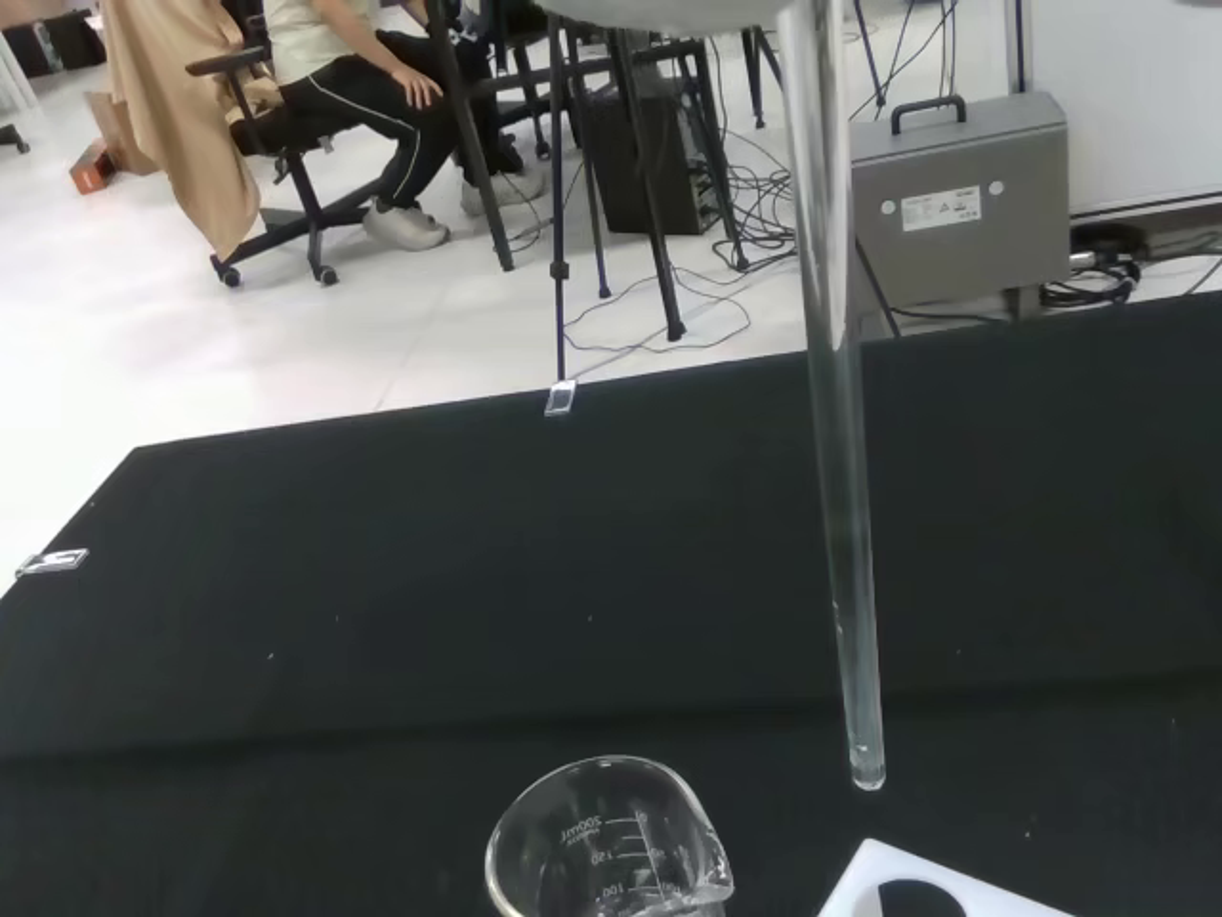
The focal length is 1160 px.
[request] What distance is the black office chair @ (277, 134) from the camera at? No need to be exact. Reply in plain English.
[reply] The depth is 331 cm.
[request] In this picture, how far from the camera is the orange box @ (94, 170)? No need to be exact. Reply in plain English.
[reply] About 471 cm.
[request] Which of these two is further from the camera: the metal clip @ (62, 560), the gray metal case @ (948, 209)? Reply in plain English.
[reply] It's the gray metal case.
